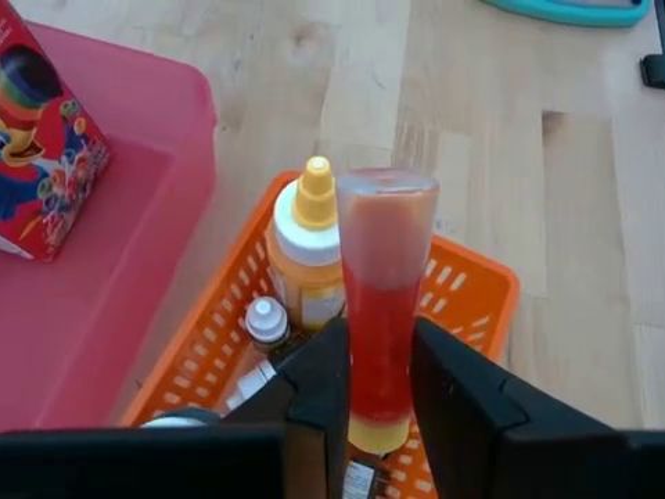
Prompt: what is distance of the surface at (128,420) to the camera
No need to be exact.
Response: about 0.15 metres

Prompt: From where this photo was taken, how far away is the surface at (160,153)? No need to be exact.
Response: about 0.26 metres

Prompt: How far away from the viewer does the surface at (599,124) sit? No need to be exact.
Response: about 0.29 metres

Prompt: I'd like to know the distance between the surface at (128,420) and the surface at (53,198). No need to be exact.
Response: about 0.13 metres

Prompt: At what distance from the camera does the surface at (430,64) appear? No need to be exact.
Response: about 0.30 metres

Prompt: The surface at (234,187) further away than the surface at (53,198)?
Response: yes

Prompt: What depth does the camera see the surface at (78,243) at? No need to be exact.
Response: about 0.24 metres

